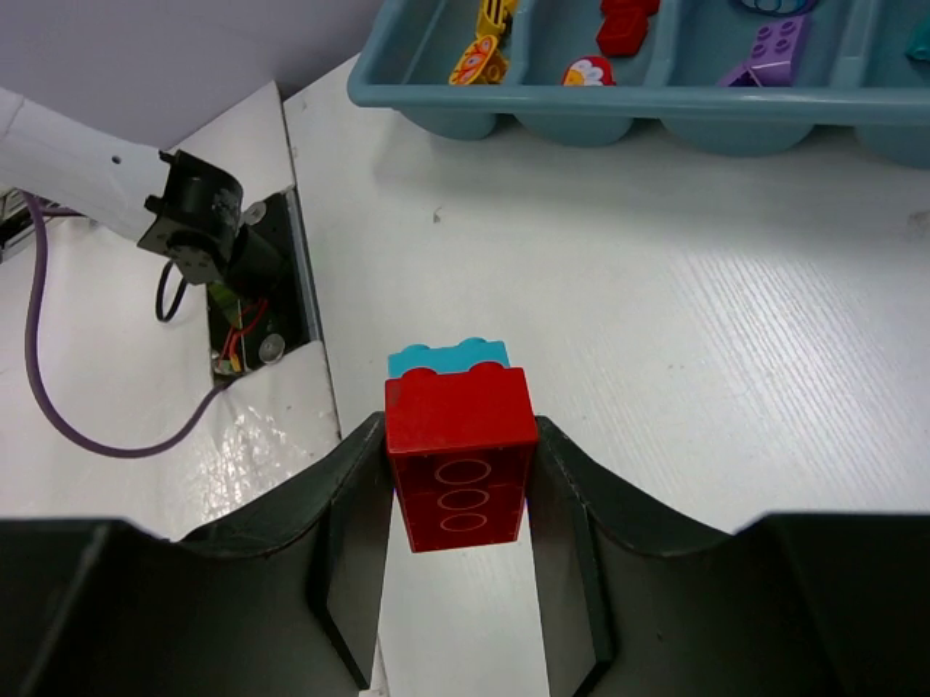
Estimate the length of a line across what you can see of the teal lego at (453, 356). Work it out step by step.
True size: about 3.0 cm
Opposite edges: (388, 364), (504, 350)
Size in pixels = sqrt((504 - 388)^2 + (364 - 350)^2) = 117 px
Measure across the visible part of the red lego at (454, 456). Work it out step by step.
True size: about 3.0 cm
Opposite edges: (391, 463), (534, 448)
Size in pixels = sqrt((534 - 391)^2 + (463 - 448)^2) = 144 px
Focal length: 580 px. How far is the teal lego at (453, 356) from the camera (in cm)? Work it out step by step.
Distance = focal length * true size / size in pixels = 580 * 3.0 / 117 = 14.9 cm
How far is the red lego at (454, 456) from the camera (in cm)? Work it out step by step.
Distance = focal length * true size / size in pixels = 580 * 3.0 / 144 = 12.1 cm
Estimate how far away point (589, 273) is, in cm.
44.0
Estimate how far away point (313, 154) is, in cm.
63.1
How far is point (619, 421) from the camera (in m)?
0.39
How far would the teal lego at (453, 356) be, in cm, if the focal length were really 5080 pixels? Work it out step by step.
Distance = focal length * true size / size in pixels = 5080 * 3.0 / 117 = 130.3 cm
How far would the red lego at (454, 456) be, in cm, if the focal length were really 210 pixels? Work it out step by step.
Distance = focal length * true size / size in pixels = 210 * 3.0 / 144 = 4.4 cm
